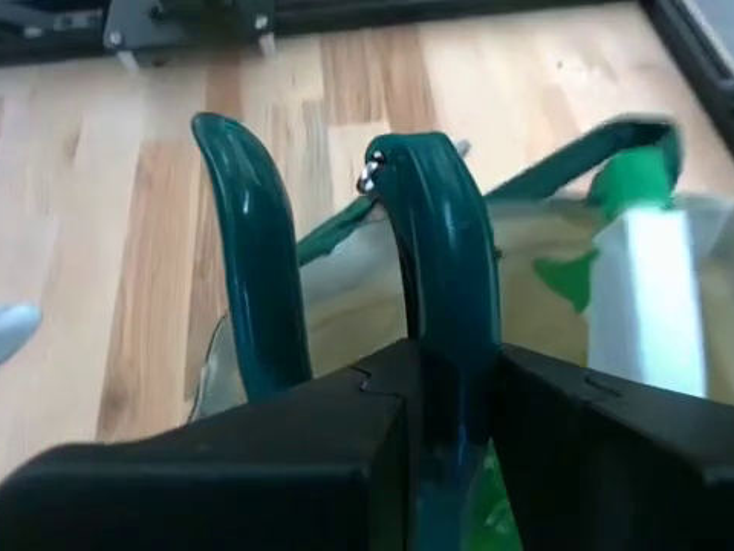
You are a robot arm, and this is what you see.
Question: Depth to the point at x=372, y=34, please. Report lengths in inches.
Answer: 15.9 in

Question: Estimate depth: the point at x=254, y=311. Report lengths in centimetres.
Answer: 10.7 cm

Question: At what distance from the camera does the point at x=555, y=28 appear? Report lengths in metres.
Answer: 0.392 m

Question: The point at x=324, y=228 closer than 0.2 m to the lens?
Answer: Nope

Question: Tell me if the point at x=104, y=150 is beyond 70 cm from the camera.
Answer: Nope

